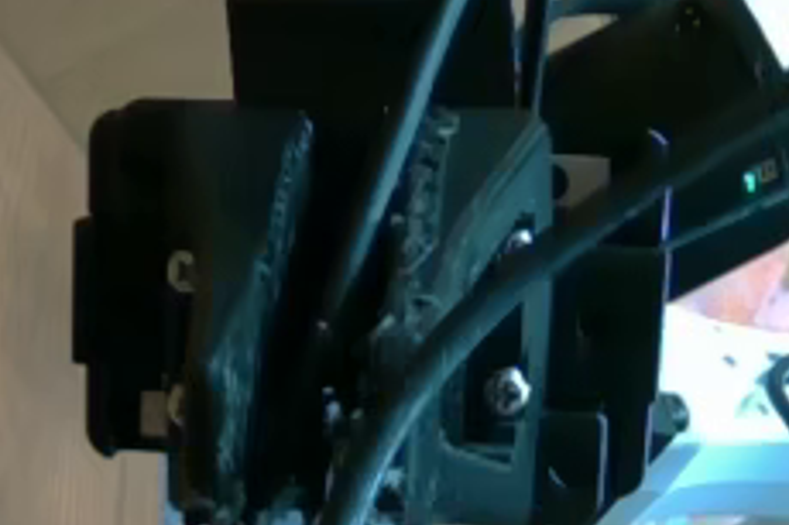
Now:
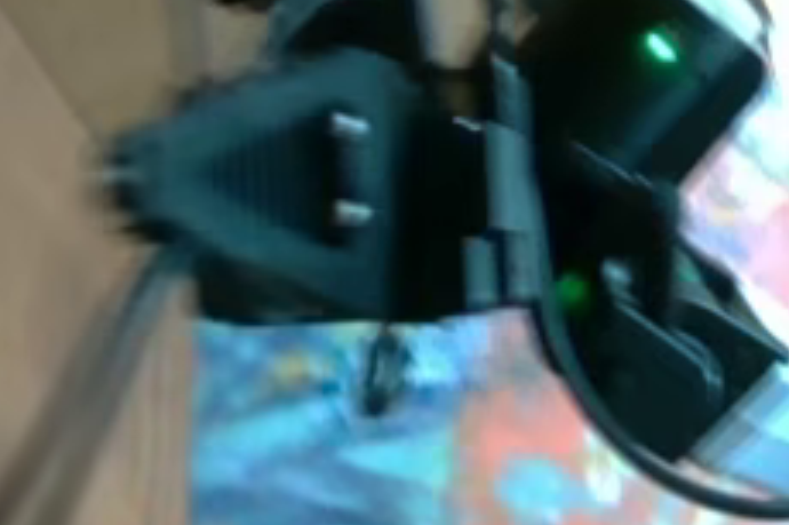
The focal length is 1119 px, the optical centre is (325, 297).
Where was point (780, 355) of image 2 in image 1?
moved
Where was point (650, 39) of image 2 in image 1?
moved
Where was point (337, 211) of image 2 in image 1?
moved
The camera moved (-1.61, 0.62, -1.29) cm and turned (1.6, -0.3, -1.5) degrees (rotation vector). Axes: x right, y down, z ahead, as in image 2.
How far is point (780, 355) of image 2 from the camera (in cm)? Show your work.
Match in image 1: it moved, so can't triangulate
Depth: about 38.0 cm
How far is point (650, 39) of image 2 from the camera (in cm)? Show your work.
Match in image 1: it moved, so can't triangulate
Depth: about 32.4 cm
